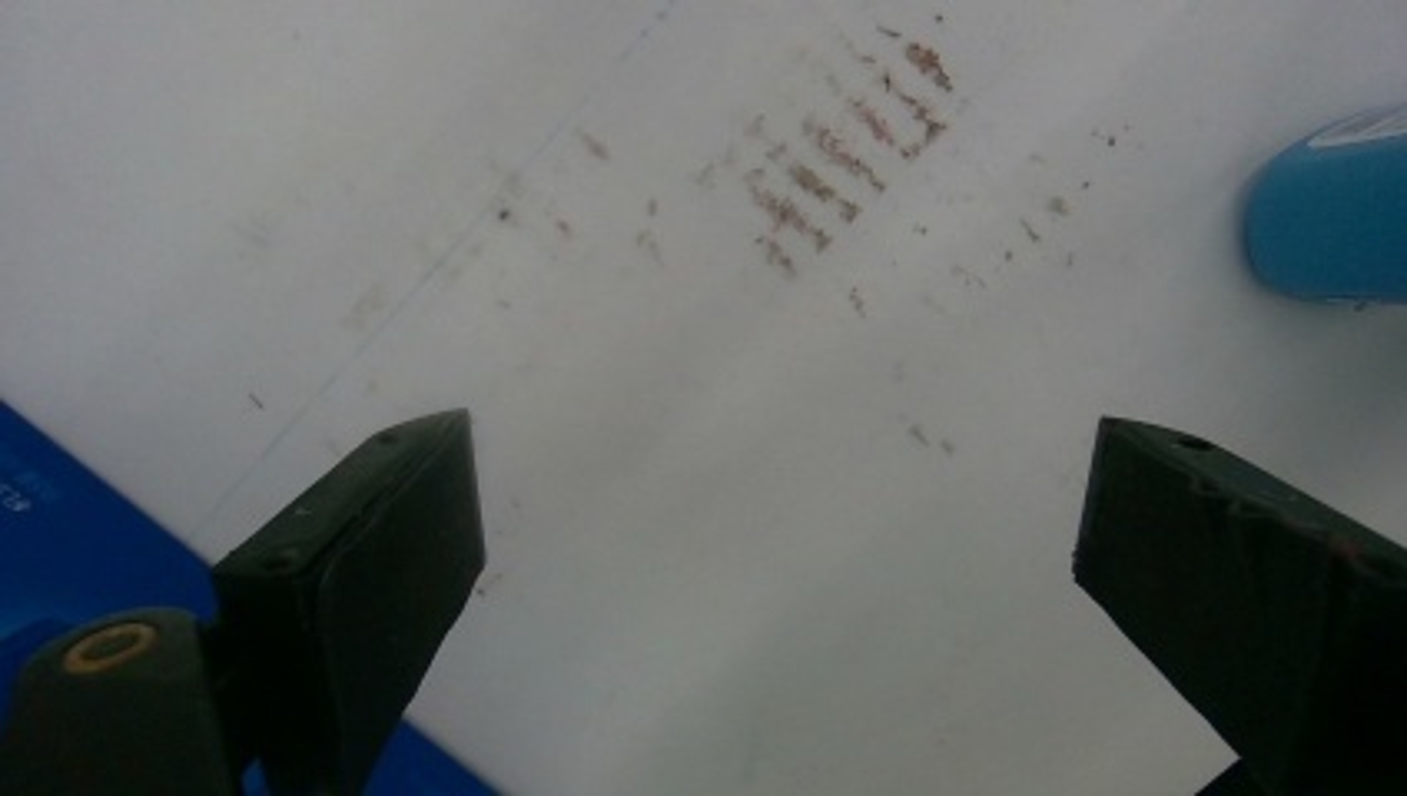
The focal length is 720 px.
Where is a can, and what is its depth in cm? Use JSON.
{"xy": [1335, 207], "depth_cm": 17.3}
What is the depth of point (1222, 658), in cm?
6.9
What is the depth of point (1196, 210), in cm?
20.6
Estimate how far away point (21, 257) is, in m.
0.207
